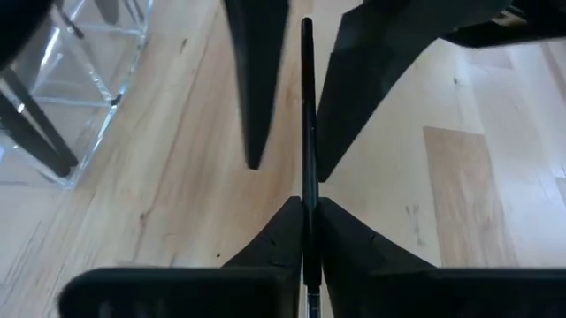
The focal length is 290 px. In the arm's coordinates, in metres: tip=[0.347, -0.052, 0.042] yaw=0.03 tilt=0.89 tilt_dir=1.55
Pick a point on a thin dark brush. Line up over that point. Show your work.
Thin dark brush: pixel (307, 106)
Where the gripper would land: (297, 248)
Offset right in the image ≈ -0.002 m
Offset up in the image ≈ 0.034 m
Image right, in the arm's axes = (cos(yaw), sin(yaw)) = (cos(0.03), sin(0.03)) = (1.000, 0.030)
Image up, in the arm's axes = (-sin(yaw), cos(yaw)) = (-0.030, 1.000)
Move = offset right · image right + offset up · image up = -0.002 · (1.000, 0.030) + 0.034 · (-0.030, 1.000) = (-0.003, 0.034) m
Target = tip + move = (0.347, -0.052) + (-0.003, 0.034) = (0.344, -0.018) m
Length of the move = √((-0.003)² + 0.034²) = 0.034 m
Lined up before the move (within 0.02 m)? 0.034 ≥ 0.02, so no
